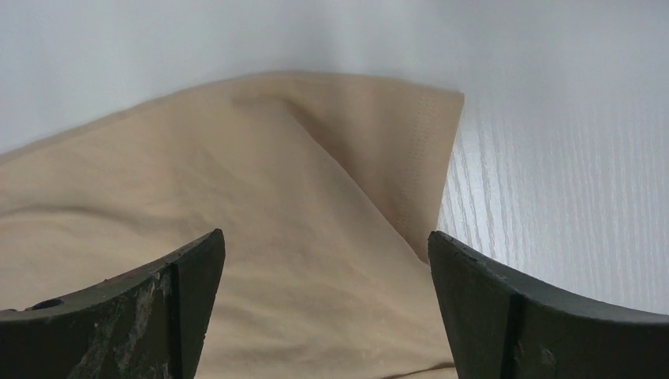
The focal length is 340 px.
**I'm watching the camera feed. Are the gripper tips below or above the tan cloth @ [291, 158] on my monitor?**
The gripper tips appear below the tan cloth @ [291, 158] in the photo.

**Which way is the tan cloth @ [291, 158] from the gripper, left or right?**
With respect to the fingers, the tan cloth @ [291, 158] is located on the left.

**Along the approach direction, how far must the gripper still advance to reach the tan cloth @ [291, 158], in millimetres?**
Measured along the approach axis, the fingertips are short of the tan cloth @ [291, 158] by 70 millimetres.

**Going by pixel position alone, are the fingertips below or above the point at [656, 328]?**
In the picture, the fingertips are above the point at [656, 328].

